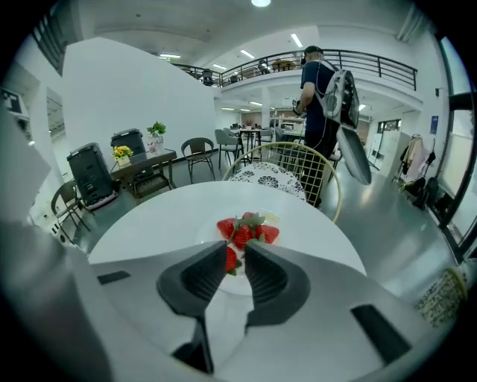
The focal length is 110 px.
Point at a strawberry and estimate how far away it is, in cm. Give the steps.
Location: (270, 233)
Endpoints: (256, 228), (276, 237)
Size in pixels = √((276 − 256)² + (237 − 228)²) = 22 px
Actual size ≈ 3.6 cm
Distance from the camera = focal length × actual size / size in pixels = 110 × 3.6 / 22 = 18.0 cm
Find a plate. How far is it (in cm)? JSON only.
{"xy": [237, 284], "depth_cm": 12.9}
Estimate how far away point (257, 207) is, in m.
0.27
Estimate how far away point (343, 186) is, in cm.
168.2
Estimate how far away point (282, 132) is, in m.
1.69
